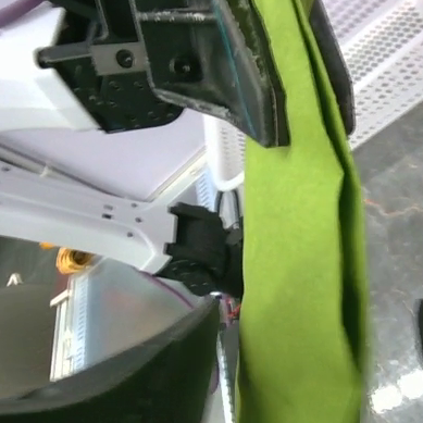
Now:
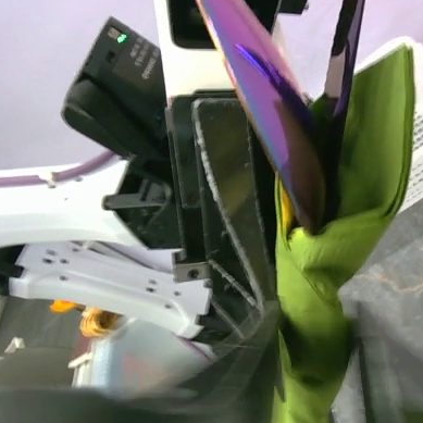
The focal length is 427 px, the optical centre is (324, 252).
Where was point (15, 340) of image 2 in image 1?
[13, 276]
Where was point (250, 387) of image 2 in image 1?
on the gripper
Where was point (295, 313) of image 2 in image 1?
moved
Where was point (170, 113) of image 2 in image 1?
out of view
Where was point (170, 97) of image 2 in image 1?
out of view
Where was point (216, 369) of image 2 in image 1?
on the gripper
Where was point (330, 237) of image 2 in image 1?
moved
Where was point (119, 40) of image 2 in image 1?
out of view
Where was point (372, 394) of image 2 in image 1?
on the gripper
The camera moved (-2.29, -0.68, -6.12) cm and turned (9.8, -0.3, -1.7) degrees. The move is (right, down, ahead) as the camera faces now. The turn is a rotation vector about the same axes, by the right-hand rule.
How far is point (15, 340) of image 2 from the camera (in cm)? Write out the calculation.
Same point in image 1: (13, 276)
Lens distortion: too large to triangulate
Depth ≈ 358.0 cm
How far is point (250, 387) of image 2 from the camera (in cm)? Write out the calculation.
Same point in image 1: it moves with the camera, so can't triangulate
Depth ≈ 7.8 cm
